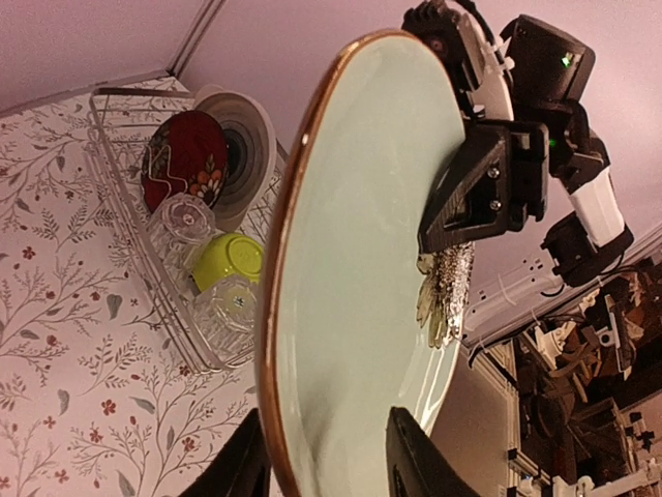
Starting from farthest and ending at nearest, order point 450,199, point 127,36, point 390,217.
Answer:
point 127,36
point 450,199
point 390,217

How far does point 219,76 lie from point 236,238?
0.483 metres

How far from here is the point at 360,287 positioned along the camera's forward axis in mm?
120

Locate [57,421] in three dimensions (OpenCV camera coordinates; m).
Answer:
(-0.264, 0.175, 0.244)

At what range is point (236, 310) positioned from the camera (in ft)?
1.116

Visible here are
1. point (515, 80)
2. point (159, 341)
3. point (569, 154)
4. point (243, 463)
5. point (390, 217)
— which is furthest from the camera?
point (159, 341)

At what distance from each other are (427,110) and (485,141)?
5.9 centimetres

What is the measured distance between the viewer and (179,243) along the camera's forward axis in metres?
0.347

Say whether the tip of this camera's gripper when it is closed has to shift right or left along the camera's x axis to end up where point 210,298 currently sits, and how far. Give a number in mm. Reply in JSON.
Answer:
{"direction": "left", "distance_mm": 117}

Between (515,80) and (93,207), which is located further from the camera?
(93,207)

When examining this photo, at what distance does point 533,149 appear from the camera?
0.599 feet

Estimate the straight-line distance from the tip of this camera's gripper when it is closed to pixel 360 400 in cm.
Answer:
3.2

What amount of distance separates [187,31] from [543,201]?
30.79 inches

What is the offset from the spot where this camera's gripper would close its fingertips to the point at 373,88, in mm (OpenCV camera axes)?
(14, -99, 6)

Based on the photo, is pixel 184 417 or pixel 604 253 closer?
pixel 184 417

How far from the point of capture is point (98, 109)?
19.33 inches

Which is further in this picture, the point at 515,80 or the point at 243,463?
the point at 515,80

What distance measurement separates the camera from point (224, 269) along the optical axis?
1.356 ft

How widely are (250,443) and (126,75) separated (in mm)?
769

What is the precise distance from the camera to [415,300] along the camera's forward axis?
0.570 ft

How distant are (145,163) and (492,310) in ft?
1.882

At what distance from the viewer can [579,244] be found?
421mm

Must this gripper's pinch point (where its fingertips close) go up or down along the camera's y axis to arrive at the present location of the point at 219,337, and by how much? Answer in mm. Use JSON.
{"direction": "down", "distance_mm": 44}

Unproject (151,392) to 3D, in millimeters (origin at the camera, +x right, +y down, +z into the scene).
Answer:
(-194, 164, 332)

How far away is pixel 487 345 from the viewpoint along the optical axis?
0.821m

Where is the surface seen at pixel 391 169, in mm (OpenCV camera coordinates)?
(24, -28, 129)

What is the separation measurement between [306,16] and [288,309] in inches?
27.98
